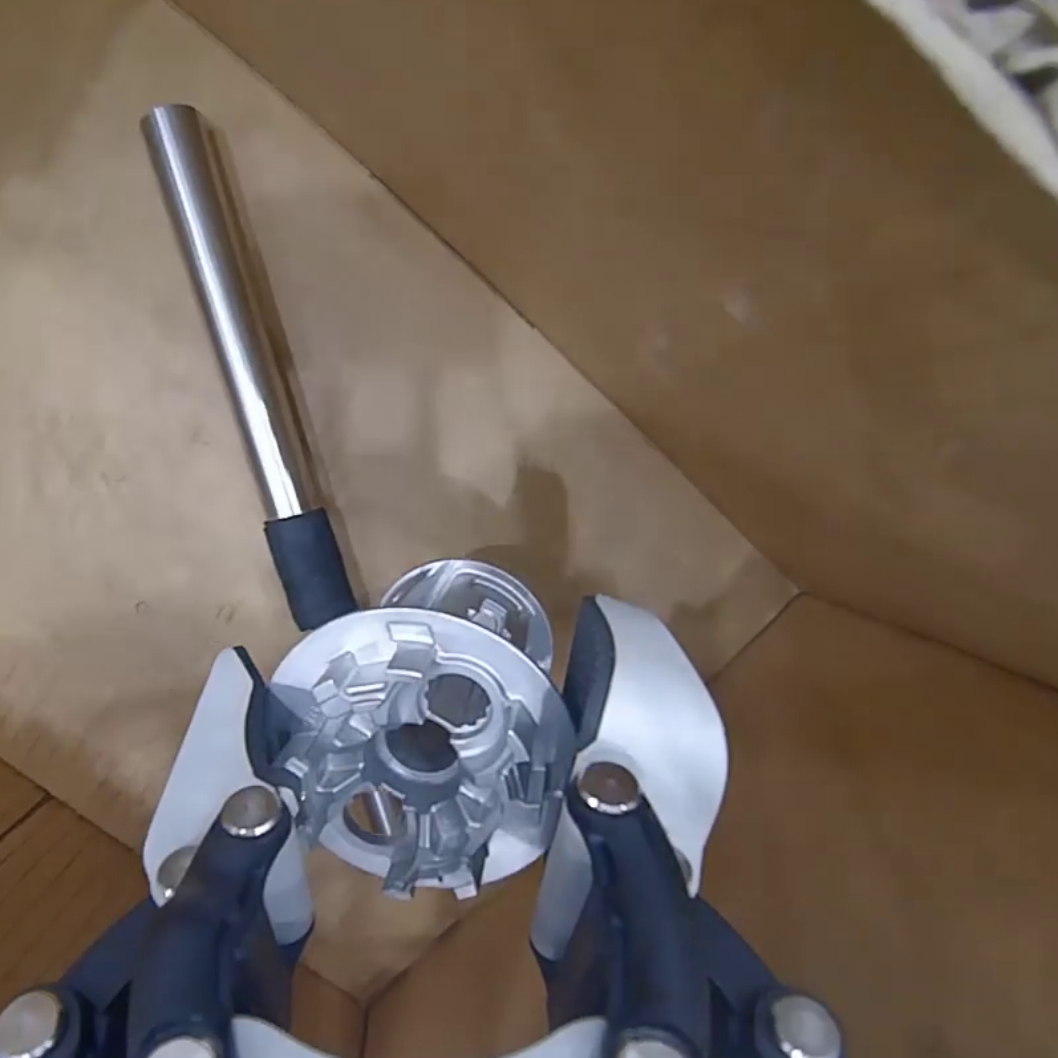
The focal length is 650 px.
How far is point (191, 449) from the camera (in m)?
0.19
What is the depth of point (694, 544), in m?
0.20
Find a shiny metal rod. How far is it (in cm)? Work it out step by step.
Position in the image: (215, 239)
Opposite edges: (170, 105), (304, 512)
Size in pixels = √((304 − 170)² + (512 − 105)²) = 428 px
Physical size ≈ 10.7 cm
Depth = focal length × physical size ÷ size in pixels = 650 × 10.7 ÷ 428 = 16.2 cm
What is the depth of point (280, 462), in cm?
18.0
